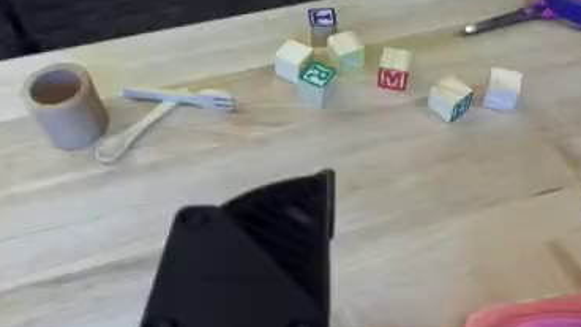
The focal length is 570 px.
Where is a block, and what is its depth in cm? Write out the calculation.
Location: (450, 98)
Endpoints: (437, 113), (463, 82)
Apparent size = √((463 - 437)² + (113 - 82)²) = 40 px
Physical size ≈ 4.0 cm
Depth = focal length · physical size / apparent size = 570 · 4.0 / 40 = 57.0 cm
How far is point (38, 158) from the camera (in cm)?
52.7
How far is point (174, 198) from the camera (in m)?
0.505
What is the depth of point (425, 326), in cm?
44.4
